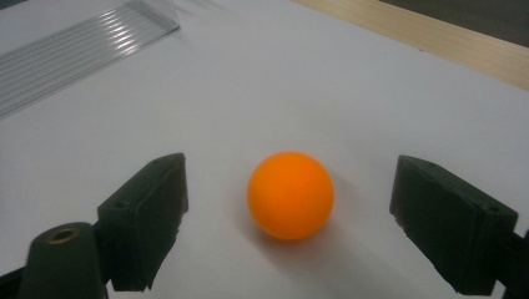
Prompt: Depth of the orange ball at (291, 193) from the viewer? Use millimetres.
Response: It's roughly 114 mm from the lens.

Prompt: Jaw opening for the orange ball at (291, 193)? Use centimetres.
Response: Best guess: 3.9 cm.

